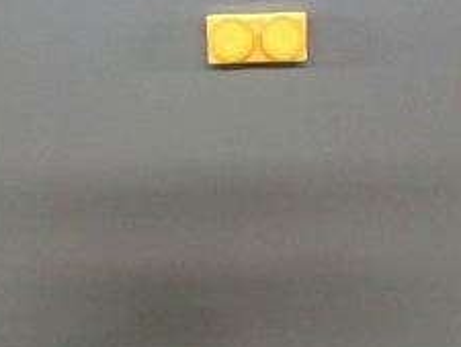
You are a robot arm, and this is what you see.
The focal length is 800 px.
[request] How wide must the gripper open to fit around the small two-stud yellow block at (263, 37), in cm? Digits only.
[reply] 3.1
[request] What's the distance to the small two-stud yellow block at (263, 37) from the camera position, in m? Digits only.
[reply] 0.496
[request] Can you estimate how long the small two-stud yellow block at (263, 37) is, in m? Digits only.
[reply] 0.061
